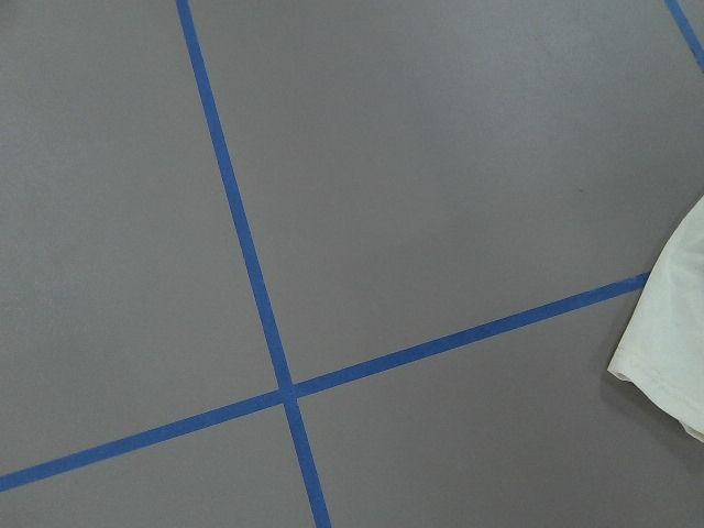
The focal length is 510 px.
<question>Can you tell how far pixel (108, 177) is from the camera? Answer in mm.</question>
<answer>398 mm</answer>
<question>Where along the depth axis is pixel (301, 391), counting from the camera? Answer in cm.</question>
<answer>36.1 cm</answer>
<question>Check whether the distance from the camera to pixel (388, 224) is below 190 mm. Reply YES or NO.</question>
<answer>NO</answer>
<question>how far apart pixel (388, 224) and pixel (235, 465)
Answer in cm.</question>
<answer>20.3 cm</answer>
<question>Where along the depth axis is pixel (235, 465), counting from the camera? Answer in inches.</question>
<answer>13.8 in</answer>
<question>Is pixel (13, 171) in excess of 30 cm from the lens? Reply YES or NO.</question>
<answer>YES</answer>
